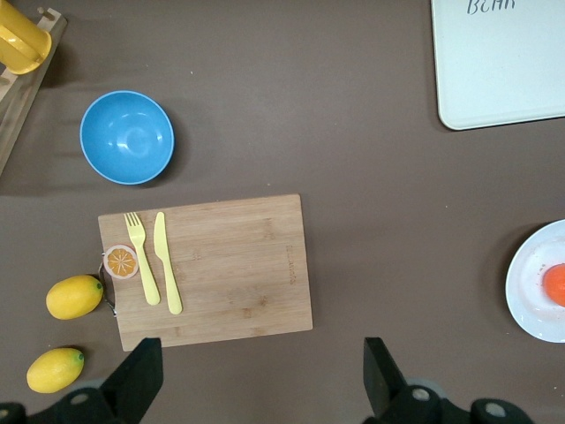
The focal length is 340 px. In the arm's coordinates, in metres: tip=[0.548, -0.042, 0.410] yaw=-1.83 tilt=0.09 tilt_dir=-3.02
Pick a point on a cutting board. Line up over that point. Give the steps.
Cutting board: at (238, 251)
Spot straight below the gripper: (270, 212)
Error right in the image ≈ -0.054 m
Error up in the image ≈ -0.064 m
Image right, in the arm's axes = (cos(yaw), sin(yaw)) = (cos(-1.83), sin(-1.83)) = (-0.256, -0.967)
Image up, in the arm's axes = (-sin(yaw), cos(yaw)) = (0.967, -0.256)
Move = error right · image right + error up · image up = -0.054 · (-0.256, -0.967) + (-0.064) · (0.967, -0.256) = (-0.048, 0.069) m
New position = tip + move = (0.548, -0.042) + (-0.048, 0.069) = (0.500, 0.027) m
Distance to move = √((-0.048)² + 0.069²) = 0.084 m
Lined up before the move (within 0.02 m)? 0.084 ≥ 0.02, so no
